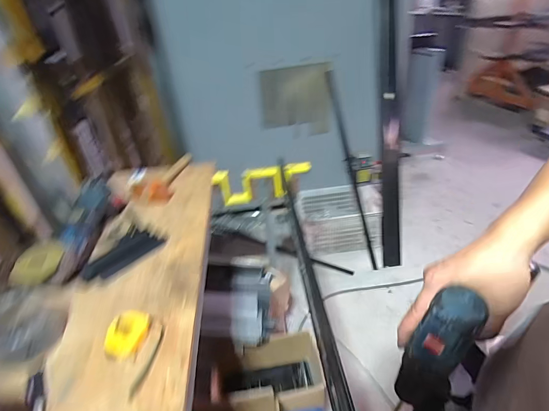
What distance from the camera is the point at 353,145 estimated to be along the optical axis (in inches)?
81.34

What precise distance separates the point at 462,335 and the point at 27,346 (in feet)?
2.201

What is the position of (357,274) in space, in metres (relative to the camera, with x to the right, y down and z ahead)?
(0.481, 0.400, 1.864)

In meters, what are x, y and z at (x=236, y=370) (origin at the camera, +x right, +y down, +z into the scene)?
(-0.138, 0.604, 1.171)

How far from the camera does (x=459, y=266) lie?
0.340 m

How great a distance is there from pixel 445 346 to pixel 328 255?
1742 mm

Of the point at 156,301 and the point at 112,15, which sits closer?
the point at 156,301

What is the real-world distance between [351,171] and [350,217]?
352 millimetres

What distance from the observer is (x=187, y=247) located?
80.3cm

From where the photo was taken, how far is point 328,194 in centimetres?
218.5

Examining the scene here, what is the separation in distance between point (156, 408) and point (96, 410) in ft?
0.285

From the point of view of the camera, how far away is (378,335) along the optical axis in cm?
154.3

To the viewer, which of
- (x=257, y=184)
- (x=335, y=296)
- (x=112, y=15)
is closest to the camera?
(x=257, y=184)

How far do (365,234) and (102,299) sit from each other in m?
1.631

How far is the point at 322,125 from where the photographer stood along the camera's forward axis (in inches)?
79.13

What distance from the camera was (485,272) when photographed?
1.070 feet

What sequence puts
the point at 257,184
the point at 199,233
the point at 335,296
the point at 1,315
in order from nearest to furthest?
1. the point at 1,315
2. the point at 199,233
3. the point at 257,184
4. the point at 335,296

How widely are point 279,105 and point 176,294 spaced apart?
4.873 feet

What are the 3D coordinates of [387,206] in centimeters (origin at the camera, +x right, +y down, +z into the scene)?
(83.7, 0.6, 236.9)

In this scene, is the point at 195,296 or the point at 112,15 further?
the point at 112,15

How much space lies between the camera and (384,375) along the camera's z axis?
54.05 inches

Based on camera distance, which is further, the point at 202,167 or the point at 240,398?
the point at 202,167

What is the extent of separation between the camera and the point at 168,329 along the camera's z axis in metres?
0.599
